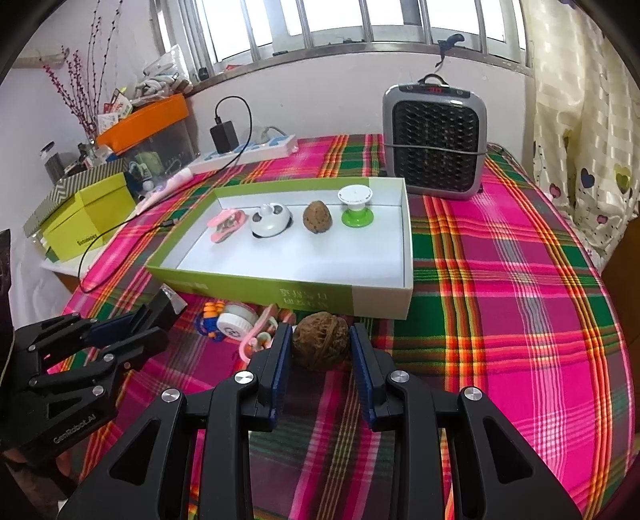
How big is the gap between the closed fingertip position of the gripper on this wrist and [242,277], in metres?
0.073

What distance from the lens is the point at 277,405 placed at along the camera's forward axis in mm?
73

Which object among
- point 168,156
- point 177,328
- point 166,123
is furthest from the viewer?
point 168,156

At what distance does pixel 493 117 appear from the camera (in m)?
0.391

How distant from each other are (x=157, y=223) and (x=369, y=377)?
0.407 m

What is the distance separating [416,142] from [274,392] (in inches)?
10.01

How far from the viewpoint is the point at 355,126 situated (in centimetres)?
51.5

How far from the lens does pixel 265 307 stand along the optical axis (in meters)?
0.189

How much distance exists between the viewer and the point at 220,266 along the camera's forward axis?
234 millimetres

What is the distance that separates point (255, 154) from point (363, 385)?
45.9cm

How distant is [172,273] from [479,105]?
1.103 ft

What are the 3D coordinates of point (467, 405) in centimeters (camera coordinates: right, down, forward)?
(4.6, 4.3, 5.8)

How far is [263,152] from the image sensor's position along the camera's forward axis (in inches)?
16.75

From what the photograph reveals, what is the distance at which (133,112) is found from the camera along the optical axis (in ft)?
1.196

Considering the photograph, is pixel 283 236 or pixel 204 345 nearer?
pixel 204 345

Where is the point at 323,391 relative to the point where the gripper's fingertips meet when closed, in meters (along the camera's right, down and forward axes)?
(0.002, 0.039, 0.009)

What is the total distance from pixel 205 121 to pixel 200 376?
2.251ft

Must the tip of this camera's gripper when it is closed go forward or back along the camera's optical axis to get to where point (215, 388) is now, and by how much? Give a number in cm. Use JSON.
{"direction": "back", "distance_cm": 5.9}

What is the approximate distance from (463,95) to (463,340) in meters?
0.225

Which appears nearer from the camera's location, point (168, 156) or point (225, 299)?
point (225, 299)

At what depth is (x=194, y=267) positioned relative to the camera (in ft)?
0.788

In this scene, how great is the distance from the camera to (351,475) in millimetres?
98

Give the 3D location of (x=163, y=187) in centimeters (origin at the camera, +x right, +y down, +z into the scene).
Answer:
(-31.9, -16.7, 41.4)

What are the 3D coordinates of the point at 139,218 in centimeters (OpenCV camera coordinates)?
(-35.2, -9.7, 38.3)

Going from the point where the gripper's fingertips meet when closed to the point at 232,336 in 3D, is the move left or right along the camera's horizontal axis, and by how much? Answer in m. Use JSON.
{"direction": "left", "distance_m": 0.065}

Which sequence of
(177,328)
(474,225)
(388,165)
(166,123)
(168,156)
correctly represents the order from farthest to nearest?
1. (168,156)
2. (166,123)
3. (388,165)
4. (474,225)
5. (177,328)
